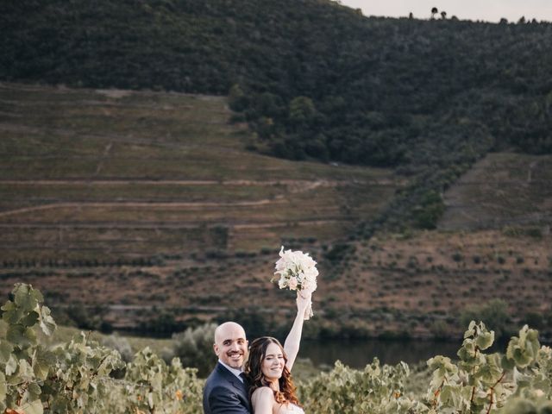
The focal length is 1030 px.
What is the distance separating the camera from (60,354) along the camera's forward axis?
697cm

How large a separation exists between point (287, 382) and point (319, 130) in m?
65.8

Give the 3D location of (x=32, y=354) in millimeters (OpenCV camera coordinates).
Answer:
(-1354, 817, 5730)

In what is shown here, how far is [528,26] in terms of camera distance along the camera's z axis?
76.5 metres

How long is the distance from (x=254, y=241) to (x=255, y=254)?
177cm

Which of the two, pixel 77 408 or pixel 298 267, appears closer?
pixel 298 267

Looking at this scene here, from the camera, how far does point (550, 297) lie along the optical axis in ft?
154

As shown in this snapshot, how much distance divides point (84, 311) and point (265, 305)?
8374 mm

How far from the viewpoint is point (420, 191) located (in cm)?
5822

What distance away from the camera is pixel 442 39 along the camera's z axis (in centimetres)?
7838

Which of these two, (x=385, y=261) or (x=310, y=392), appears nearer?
(x=310, y=392)

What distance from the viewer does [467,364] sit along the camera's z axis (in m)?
5.91

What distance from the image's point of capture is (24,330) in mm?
5480

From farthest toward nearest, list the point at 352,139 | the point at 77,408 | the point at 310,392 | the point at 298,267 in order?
the point at 352,139
the point at 310,392
the point at 77,408
the point at 298,267

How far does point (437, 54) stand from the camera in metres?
77.2

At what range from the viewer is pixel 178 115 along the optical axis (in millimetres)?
67000

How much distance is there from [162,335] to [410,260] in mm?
12525

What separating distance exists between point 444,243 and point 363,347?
9323 mm

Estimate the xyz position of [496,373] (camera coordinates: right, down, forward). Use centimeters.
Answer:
(122, 92, 570)

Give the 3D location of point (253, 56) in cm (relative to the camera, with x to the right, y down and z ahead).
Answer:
(-176, -1156, 7925)

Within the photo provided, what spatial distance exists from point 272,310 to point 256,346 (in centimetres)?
4247

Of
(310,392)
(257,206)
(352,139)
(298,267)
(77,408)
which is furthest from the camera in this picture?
(352,139)

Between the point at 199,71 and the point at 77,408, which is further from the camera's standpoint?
the point at 199,71
